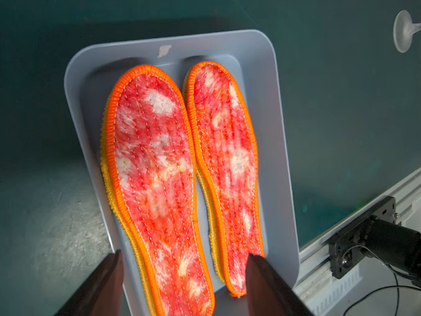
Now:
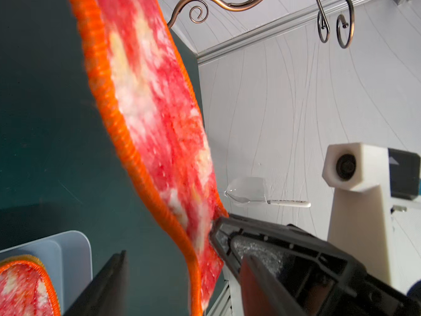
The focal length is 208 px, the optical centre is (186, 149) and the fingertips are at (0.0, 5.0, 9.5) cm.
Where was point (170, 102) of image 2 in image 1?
out of view
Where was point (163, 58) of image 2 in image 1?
out of view
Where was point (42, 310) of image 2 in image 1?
[236, 111]
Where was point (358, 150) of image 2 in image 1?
out of view
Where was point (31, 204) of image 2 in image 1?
[209, 16]
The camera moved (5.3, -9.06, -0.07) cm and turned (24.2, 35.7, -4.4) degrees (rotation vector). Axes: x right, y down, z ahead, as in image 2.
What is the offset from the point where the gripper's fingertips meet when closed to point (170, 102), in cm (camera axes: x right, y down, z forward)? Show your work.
In image 1: out of view, so can't triangulate
Depth by eye: about 11.3 cm
Right of the camera: about -0.8 cm
Down from the camera: about -2.4 cm
Offset = (right, down, depth) - fingertips = (-0.8, -2.4, 11.3) - (0.0, 5.0, 9.5) = (-0.8, -7.4, 1.8) cm
Would closing now pinch that exact spot? no
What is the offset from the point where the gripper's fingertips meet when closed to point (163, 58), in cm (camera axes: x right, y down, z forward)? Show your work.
In image 1: out of view, so can't triangulate
Depth by eye: about 11.0 cm
Right of the camera: about -1.2 cm
Down from the camera: about -4.5 cm
Offset = (right, down, depth) - fingertips = (-1.2, -4.5, 11.0) - (0.0, 5.0, 9.5) = (-1.2, -9.5, 1.5) cm
Would closing now pinch that exact spot? no
